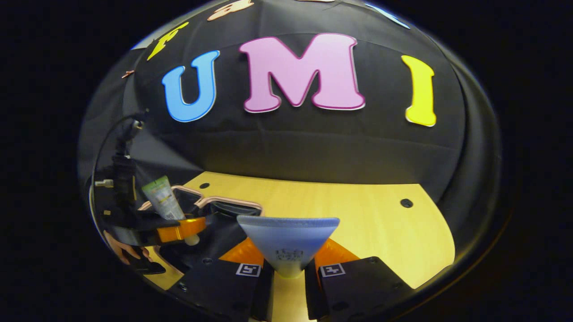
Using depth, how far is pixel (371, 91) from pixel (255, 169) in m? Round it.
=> ~0.53m
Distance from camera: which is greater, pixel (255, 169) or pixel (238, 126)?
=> pixel (255, 169)
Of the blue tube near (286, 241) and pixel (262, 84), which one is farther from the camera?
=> pixel (262, 84)
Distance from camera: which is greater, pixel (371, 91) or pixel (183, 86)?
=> pixel (183, 86)
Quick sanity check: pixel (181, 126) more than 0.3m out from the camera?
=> yes
